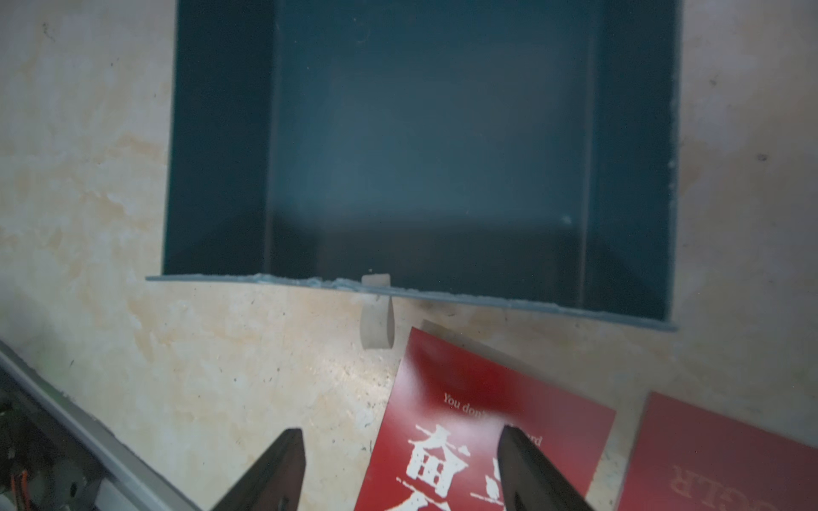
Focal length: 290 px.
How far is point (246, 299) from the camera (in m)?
0.184
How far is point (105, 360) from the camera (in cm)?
22.1
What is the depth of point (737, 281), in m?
0.115
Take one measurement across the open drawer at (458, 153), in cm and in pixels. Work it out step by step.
True size ≈ 17.5 cm
Edges: (171, 139), (676, 165)
Size in the image = sqrt((676 - 171)^2 + (165 - 139)^2) = 506 px
